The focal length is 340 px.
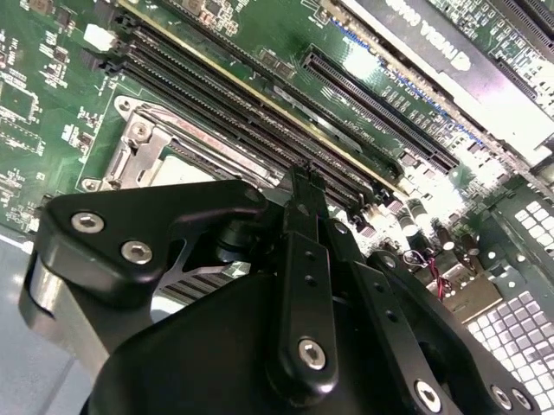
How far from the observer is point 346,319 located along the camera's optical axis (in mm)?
87

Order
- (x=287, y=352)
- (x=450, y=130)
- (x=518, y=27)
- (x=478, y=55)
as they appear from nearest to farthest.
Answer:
(x=287, y=352) → (x=478, y=55) → (x=518, y=27) → (x=450, y=130)

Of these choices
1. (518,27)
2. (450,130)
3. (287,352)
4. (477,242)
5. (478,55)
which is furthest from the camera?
(477,242)

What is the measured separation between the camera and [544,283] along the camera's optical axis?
16.2 centimetres

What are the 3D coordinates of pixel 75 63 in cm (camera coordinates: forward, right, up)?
(15.4, -9.1, 6.5)

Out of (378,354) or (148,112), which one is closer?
(378,354)

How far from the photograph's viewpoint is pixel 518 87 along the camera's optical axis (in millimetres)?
86

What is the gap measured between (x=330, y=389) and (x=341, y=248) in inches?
2.25

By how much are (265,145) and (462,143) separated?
0.319 ft

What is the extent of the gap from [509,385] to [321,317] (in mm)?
50

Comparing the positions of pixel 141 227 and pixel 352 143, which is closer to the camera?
pixel 141 227

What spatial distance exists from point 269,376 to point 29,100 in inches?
6.96

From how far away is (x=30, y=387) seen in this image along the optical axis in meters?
0.17

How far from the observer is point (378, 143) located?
0.557 ft

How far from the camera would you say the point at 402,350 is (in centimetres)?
7.3

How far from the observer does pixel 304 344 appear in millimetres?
65

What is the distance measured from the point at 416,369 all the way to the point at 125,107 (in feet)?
0.53

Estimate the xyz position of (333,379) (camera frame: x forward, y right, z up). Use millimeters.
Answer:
(61, 10, -31)

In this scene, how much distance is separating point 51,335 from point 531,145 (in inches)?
5.14

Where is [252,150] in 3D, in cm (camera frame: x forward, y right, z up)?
(17.0, -1.2, 2.8)

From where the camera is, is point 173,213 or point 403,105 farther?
point 403,105

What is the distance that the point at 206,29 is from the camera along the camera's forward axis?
140 millimetres

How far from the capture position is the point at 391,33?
79 mm
